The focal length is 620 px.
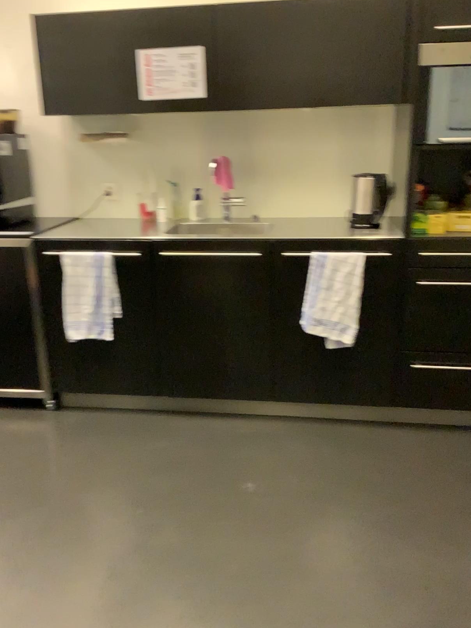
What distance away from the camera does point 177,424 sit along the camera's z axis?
9.81 ft

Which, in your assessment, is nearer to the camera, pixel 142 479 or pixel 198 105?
pixel 142 479

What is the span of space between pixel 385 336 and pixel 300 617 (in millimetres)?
1358

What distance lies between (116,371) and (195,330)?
46cm

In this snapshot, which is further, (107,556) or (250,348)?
(250,348)

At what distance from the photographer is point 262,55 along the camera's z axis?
275 centimetres

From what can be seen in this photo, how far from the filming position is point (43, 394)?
3.11 m

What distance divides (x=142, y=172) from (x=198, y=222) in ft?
1.38

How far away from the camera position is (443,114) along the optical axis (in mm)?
2507

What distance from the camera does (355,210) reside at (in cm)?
287

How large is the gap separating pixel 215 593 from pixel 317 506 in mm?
590

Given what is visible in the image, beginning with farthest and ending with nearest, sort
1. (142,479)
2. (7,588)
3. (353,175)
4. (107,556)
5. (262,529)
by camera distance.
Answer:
(353,175)
(142,479)
(262,529)
(107,556)
(7,588)

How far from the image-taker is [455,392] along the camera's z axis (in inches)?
113

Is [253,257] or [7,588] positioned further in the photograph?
[253,257]

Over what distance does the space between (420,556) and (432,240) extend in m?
1.28

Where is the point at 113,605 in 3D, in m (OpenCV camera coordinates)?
(-0.37, 0.87, 1.85)

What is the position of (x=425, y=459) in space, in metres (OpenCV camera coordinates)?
(0.80, 0.61, 2.65)

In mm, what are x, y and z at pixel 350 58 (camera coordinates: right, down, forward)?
(497, -1108, 2713)

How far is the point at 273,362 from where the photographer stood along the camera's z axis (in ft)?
9.56

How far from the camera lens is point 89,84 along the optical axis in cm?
287

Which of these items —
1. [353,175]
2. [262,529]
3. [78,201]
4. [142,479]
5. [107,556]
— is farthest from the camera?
[78,201]

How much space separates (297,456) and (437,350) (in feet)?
2.59

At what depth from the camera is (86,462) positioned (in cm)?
264
